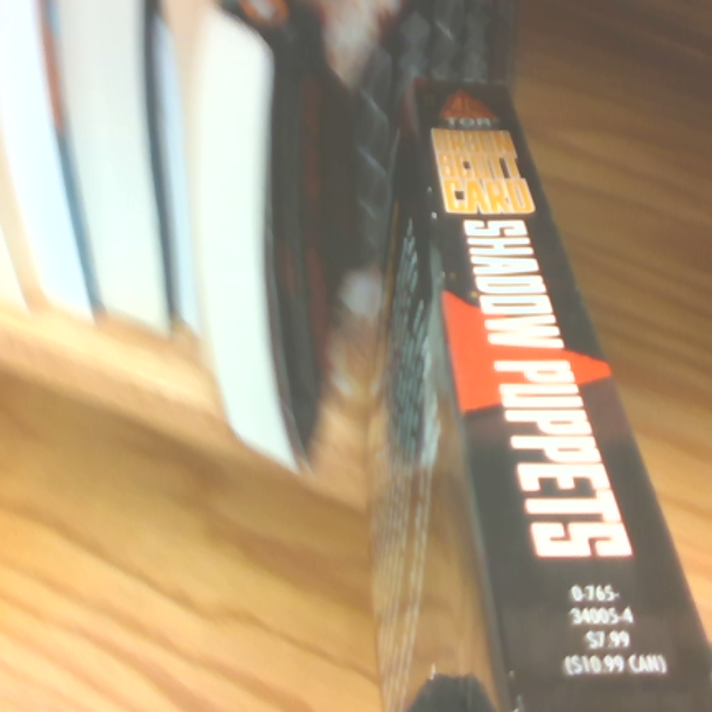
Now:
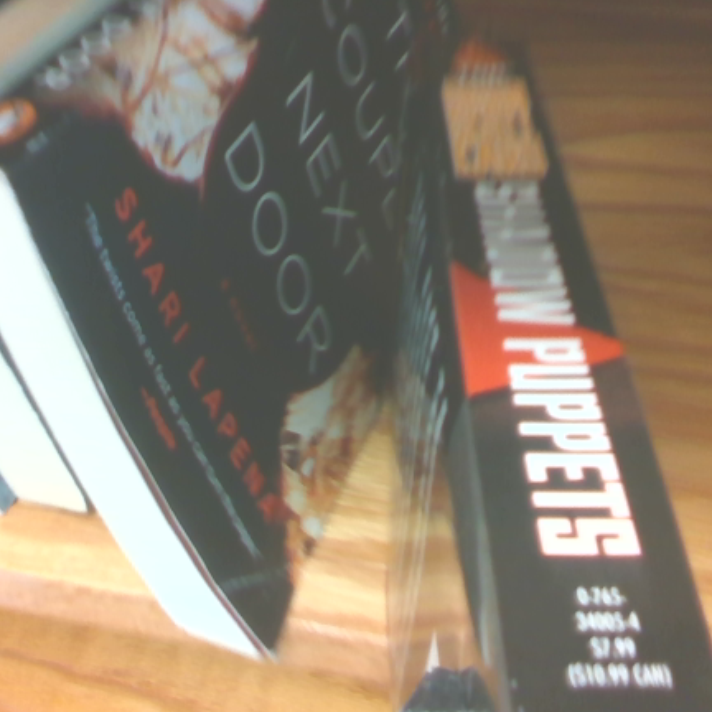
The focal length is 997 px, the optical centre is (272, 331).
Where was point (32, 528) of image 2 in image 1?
[117, 337]
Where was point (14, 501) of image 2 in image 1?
[102, 313]
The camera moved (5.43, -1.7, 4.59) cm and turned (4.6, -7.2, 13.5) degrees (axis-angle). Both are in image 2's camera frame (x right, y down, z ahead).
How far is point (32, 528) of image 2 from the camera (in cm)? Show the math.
Match in image 1: (117, 337)
Lens distortion: small
Corrected for the turn = (117, 337) rotated by (-4.6, 7.2, -13.5) degrees = (257, 437)
Disparity in x = 257 - 32 = 225 px
Pixels from centre = 257 - 272 = -15 px
Depth = (focal length · move right - pixels from centre · move ahead) / disparity = (997 · 5.43 - (-15) · 4.59) / 225 = (5413.71 - (-68.85)) / 225 = 5482.56 / 225 = 24.4 cm
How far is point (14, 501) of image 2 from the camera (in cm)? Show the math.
Match in image 1: (102, 313)
Lens distortion: small
Corrected for the turn = (102, 313) rotated by (-4.6, 7.2, -13.5) degrees = (237, 417)
Disparity in x = 237 - 14 = 223 px
Pixels from centre = 237 - 272 = -35 px
Depth = (focal length · move right - pixels from centre · move ahead) / disparity = (997 · 5.43 - (-35) · 4.59) / 223 = (5413.71 - (-160.65)) / 223 = 5574.36 / 223 = 25.0 cm
